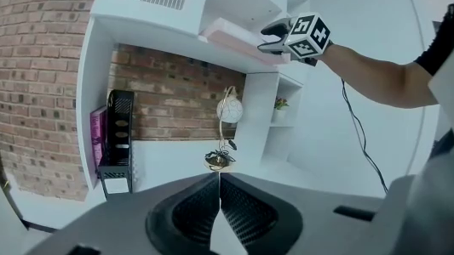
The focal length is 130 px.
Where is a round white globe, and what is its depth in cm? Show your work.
Position in the image: (232, 113)
Endpoints: (229, 96), (229, 122)
Span in pixels = 122 - 96 = 26 px
Actual span ≈ 12.6 cm
Depth = focal length · actual span / span in pixels = 130 · 12.6 / 26 = 63.0 cm
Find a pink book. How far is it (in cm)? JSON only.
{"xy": [98, 118], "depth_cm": 31.4}
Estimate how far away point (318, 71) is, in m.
0.699
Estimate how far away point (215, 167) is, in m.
0.575
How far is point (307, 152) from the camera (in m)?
0.707
